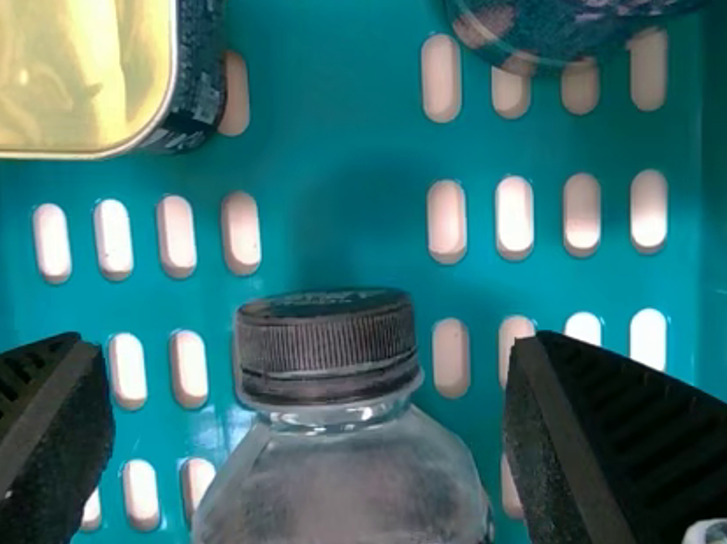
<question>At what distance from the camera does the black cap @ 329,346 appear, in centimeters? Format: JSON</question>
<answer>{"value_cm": 13.3}</answer>
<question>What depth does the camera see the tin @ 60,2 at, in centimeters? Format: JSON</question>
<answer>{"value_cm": 13.3}</answer>
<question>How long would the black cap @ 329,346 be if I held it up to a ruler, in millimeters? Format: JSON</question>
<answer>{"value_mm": 37}</answer>
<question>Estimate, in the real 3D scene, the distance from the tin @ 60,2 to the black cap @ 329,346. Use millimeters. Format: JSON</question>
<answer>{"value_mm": 85}</answer>
